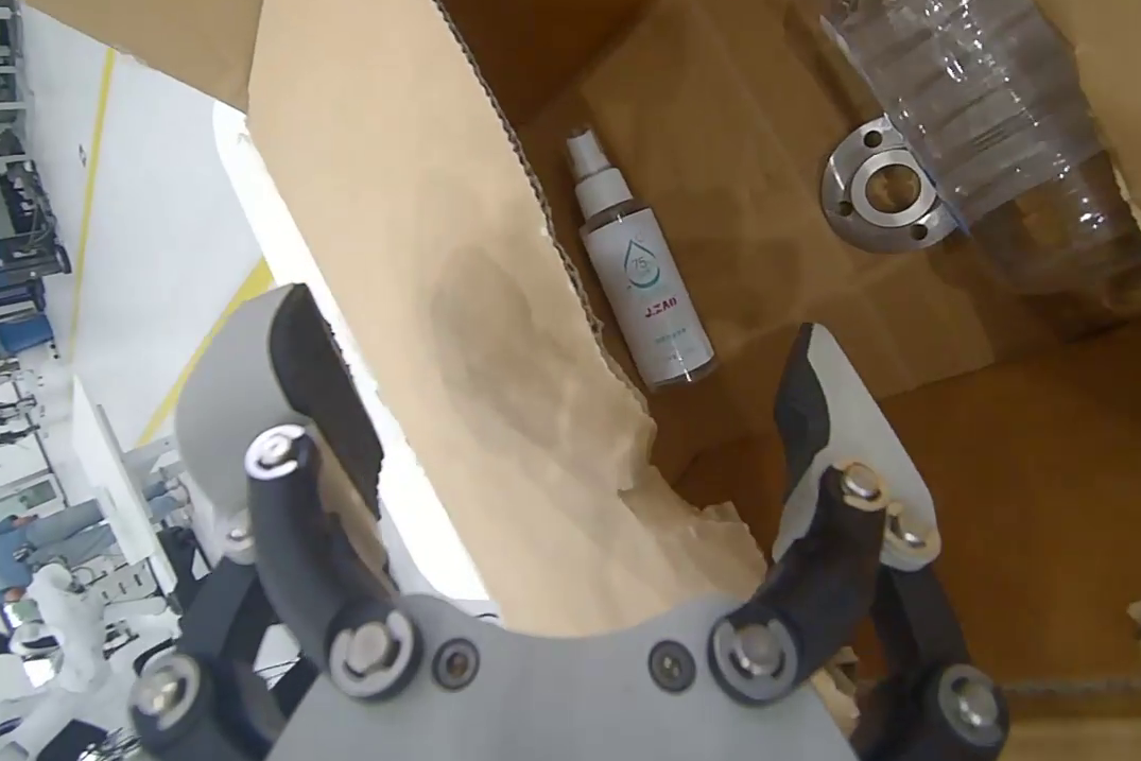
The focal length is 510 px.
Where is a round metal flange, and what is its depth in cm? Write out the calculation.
Pixel: (885, 193)
Edges: (838, 145), (914, 250)
Size in the image = √((914 − 838)² + (250 − 145)²) = 130 px
True size ≈ 5.5 cm
Depth = focal length × true size / size in the image = 510 × 5.5 / 130 = 21.6 cm
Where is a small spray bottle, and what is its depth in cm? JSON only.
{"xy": [644, 277], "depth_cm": 25.8}
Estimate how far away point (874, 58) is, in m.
0.18
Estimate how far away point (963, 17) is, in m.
0.15
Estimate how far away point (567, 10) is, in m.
0.22
